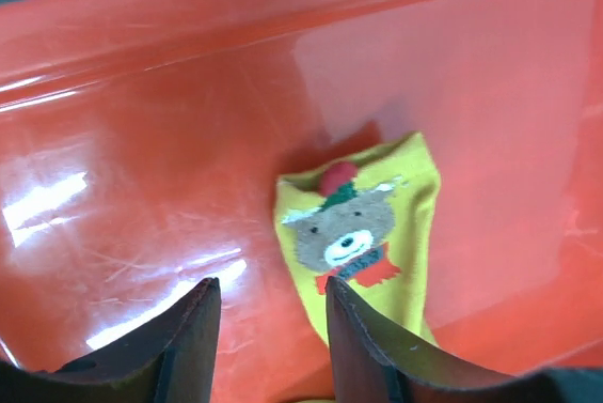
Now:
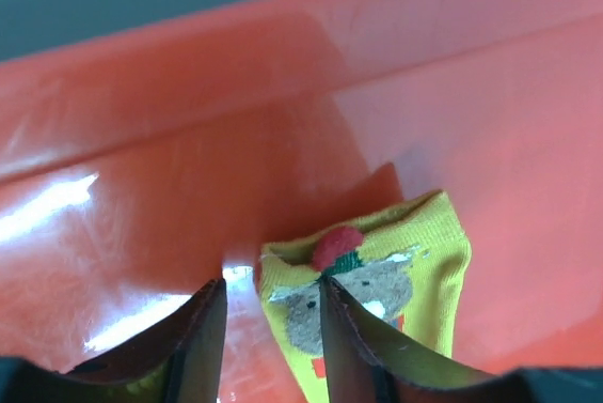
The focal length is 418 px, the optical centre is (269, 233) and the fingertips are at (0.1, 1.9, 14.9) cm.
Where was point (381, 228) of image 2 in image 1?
[371, 162]
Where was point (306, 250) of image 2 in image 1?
[313, 180]
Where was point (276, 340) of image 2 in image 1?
[285, 259]
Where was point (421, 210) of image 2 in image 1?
[402, 146]
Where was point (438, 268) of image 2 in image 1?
[414, 198]
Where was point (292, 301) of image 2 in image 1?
[300, 226]
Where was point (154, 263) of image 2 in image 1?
[188, 186]
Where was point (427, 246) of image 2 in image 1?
[407, 177]
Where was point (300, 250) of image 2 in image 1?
[308, 180]
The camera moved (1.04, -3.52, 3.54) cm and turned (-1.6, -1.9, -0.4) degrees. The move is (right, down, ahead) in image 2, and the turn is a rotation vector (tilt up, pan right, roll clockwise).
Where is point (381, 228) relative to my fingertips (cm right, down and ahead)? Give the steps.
In image 1: (371, 162)
Lens distortion: small
Without the rotation = (371, 162) rotated by (1.6, 1.9, 0.4) degrees = (387, 150)
Disparity in y = 150 − 228 = -78 px
Pixels from centre = 150 − 233 = -83 px
Depth = (focal length × move down − pixels from centre × move ahead) ÷ disparity = (418 × (-3.52) − (-83) × 3.54) ÷ (-78) = (-1471.36 − (-293.82)) ÷ (-78) = -1177.54 ÷ (-78) = 15.1 cm
Right of the camera = (x − centre x) × depth ÷ focal length = (381 − 269) × 15.1 ÷ 418 = 4.0 cm
Down from the camera = (y − centre y) × depth ÷ focal length = (228 − 233) × 15.1 ÷ 418 = -0.2 cm
Offset = (right, down, depth) − fingertips = (4.0, -0.2, 15.1) − (0.1, 1.9, 14.9) = (3.9, -2.1, 0.2) cm
Between the fingers? no
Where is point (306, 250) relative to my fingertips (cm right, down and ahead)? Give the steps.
In image 1: (313, 180)
Lens distortion: small
Without the rotation = (313, 180) rotated by (1.6, 1.9, 0.4) degrees = (328, 168)
Disparity in y = 168 − 250 = -82 px
Pixels from centre = 168 − 233 = -65 px
Depth = (focal length × move down − pixels from centre × move ahead) ÷ disparity = (418 × (-3.52) − (-65) × 3.54) ÷ (-82) = (-1471.36 − (-230.1)) ÷ (-82) = -1241.26 ÷ (-82) = 15.1 cm
Right of the camera = (x − centre x) × depth ÷ focal length = (306 − 269) × 15.1 ÷ 418 = 1.3 cm
Down from the camera = (y − centre y) × depth ÷ focal length = (250 − 233) × 15.1 ÷ 418 = 0.6 cm
Offset = (right, down, depth) − fingertips = (1.3, 0.6, 15.1) − (0.1, 1.9, 14.9) = (1.2, -1.3, 0.2) cm
Between the fingers? maybe
